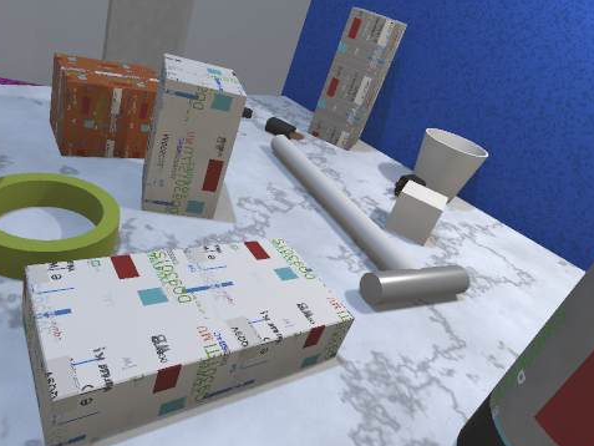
Operator: From the camera, how far is the cup at column 447, row 162?
Robot: 59.0 centimeters
Operator: Let me know the depth of the box at column 355, row 77.
Robot: 64.9 centimeters
Operator: What distance is there between the surface at column 125, row 361 and the box at column 355, row 77?
Robot: 54.9 centimeters
Operator: Which one is more distant from the lens: the hammer at column 374, row 241 or the surface at column 369, row 89?
Robot: the surface at column 369, row 89
Operator: How far does the surface at column 386, row 274 lie from the point of view of this shot?
Robot: 37.3 centimeters
Operator: the surface at column 51, row 161 or the surface at column 71, row 389 nearer to camera
Robot: the surface at column 71, row 389
Operator: How far from the camera would you say the surface at column 125, row 361 is?
Robot: 20.6 centimeters
Operator: Would you say the surface at column 556, row 295 is behind the surface at column 52, row 370, depth-wise, from the camera's view? Answer yes or no.
Robot: yes
